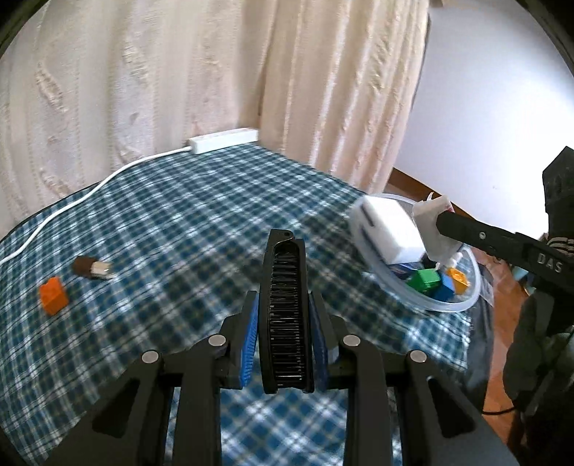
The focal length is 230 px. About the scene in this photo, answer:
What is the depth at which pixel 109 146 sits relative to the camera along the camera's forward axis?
0.29m

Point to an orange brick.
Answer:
[53,297]

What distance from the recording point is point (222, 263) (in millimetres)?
232

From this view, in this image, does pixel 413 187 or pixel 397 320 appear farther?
pixel 413 187

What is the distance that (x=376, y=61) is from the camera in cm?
66.2

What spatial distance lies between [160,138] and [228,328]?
0.45 metres

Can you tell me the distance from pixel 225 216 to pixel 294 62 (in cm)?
37.8

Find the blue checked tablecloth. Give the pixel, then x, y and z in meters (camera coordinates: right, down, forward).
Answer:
(198, 222), at (-0.115, -0.014, 0.274)

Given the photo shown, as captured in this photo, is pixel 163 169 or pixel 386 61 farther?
pixel 386 61

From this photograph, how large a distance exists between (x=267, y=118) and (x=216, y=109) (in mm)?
126

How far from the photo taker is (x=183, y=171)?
37.3 cm

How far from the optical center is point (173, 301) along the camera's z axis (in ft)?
0.61

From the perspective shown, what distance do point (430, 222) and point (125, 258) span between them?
0.31 metres

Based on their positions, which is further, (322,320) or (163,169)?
(163,169)

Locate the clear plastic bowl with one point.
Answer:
[446,306]

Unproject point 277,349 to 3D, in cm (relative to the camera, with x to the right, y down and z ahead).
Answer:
(-0.4, 5.4, 9.4)

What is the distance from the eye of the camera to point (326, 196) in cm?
37.0

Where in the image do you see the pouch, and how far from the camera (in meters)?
[433, 229], 0.146 meters

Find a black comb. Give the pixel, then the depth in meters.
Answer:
(284, 306), 0.110 meters

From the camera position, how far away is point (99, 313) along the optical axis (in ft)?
0.50

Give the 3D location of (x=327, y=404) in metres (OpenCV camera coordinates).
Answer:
(0.033, 0.137, 0.138)

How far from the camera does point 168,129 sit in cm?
38.1

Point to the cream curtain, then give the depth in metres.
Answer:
[176, 69], 0.300 metres
